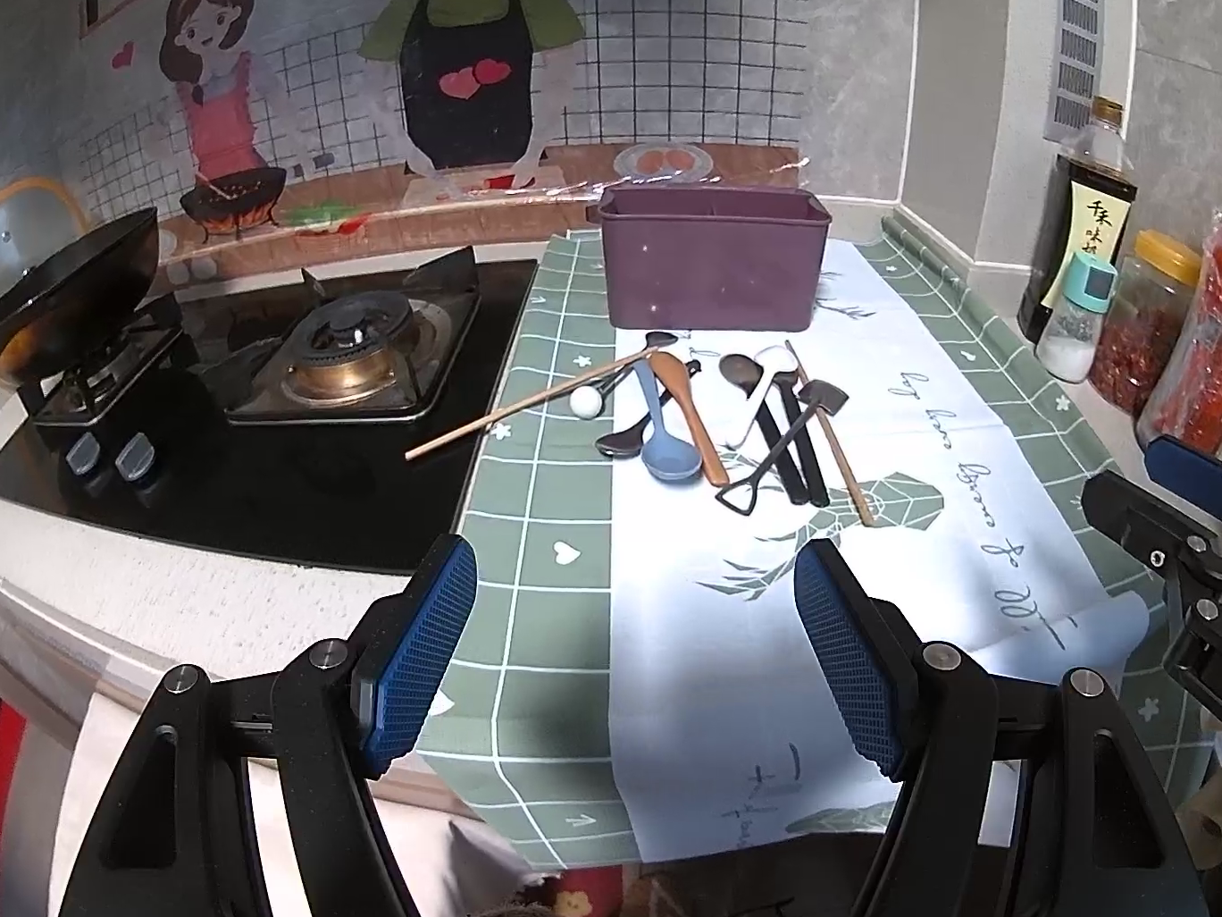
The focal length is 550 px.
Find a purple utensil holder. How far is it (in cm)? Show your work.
Pixel: (714, 267)
Edges: (603, 255), (822, 259)
Size in the image = sqrt((822 - 603)**2 + (259 - 255)**2) = 219 px
True size ~ 18.2 cm
Distance from the camera = focal length * true size / size in the image = 550 * 18.2 / 219 = 45.7 cm
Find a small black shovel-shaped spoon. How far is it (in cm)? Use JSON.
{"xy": [779, 450], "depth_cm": 34.4}
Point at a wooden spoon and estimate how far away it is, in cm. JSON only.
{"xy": [691, 410], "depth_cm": 37.7}
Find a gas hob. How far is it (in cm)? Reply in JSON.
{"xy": [346, 365], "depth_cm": 39.7}
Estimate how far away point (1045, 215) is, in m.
0.443
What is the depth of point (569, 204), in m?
0.639
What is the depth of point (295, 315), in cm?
53.5
